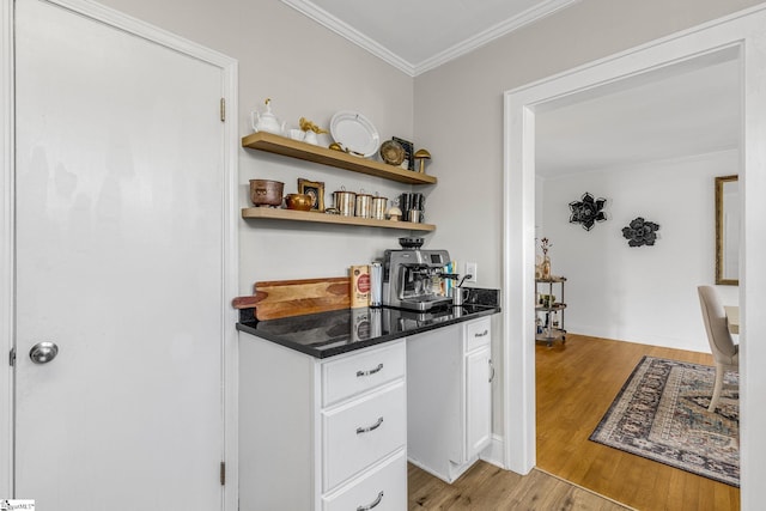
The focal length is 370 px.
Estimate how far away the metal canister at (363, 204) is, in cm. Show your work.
Opposite edges: (363, 193), (363, 218)
Actual size ≈ 14.3 cm
Size in pixels = 218 − 193 = 25 px
Distance = focal length × actual size / size in pixels = 370 × 14.3 / 25 = 211.6 cm
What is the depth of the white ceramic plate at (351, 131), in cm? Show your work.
Opposite edges: (330, 134), (379, 134)
Actual size ≈ 28.8 cm
Size in pixels = 379 − 330 = 49 px
Distance = focal length × actual size / size in pixels = 370 × 28.8 / 49 = 217.5 cm
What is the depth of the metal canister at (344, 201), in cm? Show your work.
Opposite edges: (344, 189), (344, 216)
Actual size ≈ 14.6 cm
Size in pixels = 216 − 189 = 27 px
Distance = focal length × actual size / size in pixels = 370 × 14.6 / 27 = 200.1 cm
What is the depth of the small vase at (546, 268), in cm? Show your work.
Opposite edges: (546, 255), (546, 279)
Actual size ≈ 31.3 cm
Size in pixels = 279 − 255 = 24 px
Distance = focal length × actual size / size in pixels = 370 × 31.3 / 24 = 482.5 cm
